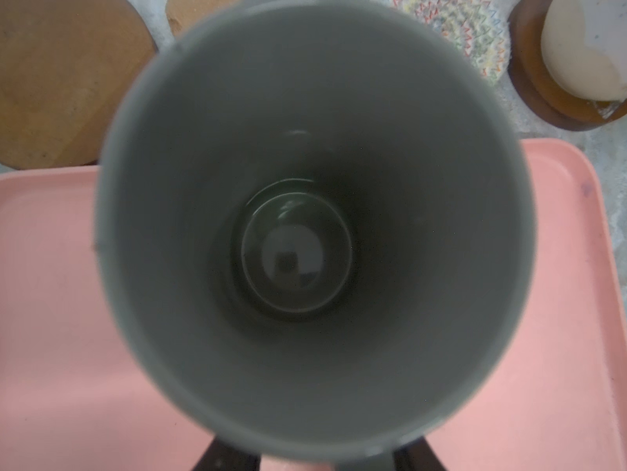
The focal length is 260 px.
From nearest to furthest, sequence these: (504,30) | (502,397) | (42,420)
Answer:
1. (42,420)
2. (502,397)
3. (504,30)

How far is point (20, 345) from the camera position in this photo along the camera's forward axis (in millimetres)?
137

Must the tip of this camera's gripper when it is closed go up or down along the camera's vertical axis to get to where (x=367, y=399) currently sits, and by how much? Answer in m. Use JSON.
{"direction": "up", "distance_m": 0.021}

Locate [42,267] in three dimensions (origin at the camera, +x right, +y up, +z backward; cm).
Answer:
(-14.6, -1.6, -14.2)

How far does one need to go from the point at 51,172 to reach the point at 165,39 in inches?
3.87

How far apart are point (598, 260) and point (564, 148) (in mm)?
75

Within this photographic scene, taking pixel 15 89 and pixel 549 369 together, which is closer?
pixel 15 89

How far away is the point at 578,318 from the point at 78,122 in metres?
0.33

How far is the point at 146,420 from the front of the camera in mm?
140

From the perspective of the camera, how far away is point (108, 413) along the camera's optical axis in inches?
5.46

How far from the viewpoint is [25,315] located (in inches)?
5.47

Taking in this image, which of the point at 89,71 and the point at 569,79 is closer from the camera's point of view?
the point at 89,71

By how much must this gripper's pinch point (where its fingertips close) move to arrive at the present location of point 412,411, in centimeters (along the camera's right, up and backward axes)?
(1.9, 2.3, 4.5)

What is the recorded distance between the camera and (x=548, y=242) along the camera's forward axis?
181 millimetres

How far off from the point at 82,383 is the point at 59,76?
156 millimetres

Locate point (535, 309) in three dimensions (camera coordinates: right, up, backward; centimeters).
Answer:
(14.8, -4.6, -17.4)

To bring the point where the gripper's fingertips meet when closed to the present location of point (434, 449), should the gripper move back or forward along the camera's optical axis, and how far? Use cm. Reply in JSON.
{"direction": "forward", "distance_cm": 6.4}

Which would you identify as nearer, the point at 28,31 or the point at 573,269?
the point at 28,31

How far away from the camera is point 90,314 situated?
14.3cm

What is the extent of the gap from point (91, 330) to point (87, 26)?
0.16 metres

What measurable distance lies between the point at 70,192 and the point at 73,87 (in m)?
0.05

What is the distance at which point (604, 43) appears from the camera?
0.15m

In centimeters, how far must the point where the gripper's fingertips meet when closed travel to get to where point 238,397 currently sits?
5.0

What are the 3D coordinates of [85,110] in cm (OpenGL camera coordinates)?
(-12.5, 6.4, -14.6)

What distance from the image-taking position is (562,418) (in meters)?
0.17

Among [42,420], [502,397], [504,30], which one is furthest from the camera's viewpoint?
[504,30]

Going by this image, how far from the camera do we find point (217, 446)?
0.215 feet
